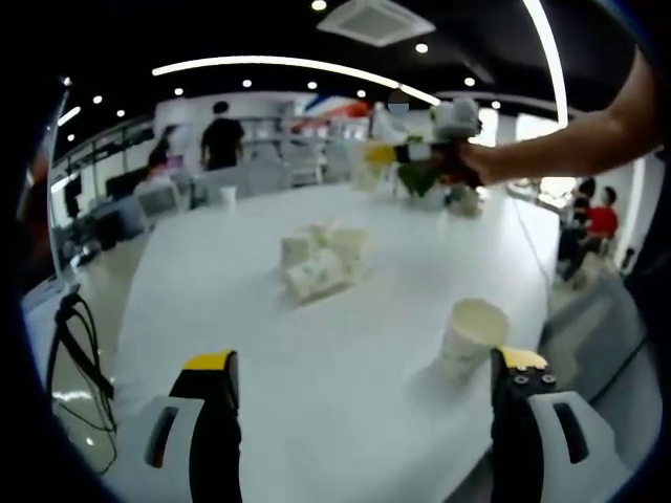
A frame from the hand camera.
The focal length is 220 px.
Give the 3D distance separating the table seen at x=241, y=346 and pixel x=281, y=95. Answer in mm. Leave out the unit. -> 5541
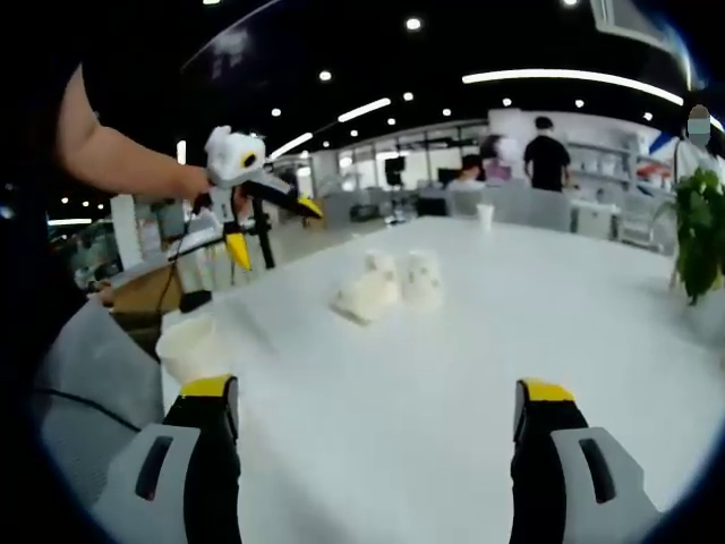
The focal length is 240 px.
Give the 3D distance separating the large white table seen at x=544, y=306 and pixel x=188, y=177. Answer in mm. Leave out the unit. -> 596
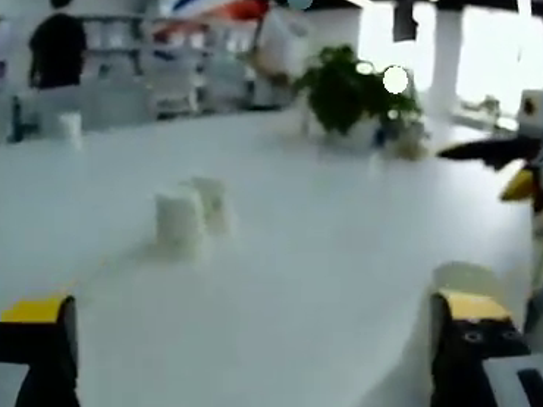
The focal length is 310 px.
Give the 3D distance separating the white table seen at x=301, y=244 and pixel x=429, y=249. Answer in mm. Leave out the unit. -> 201
